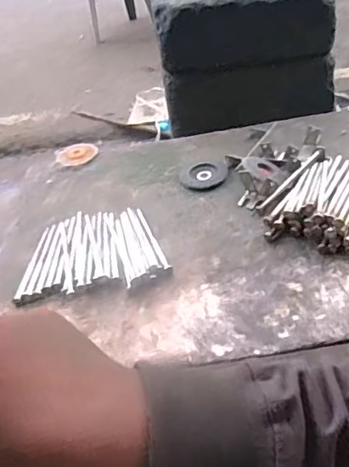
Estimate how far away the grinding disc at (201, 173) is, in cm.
104.5
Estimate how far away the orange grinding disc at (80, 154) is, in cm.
116.4
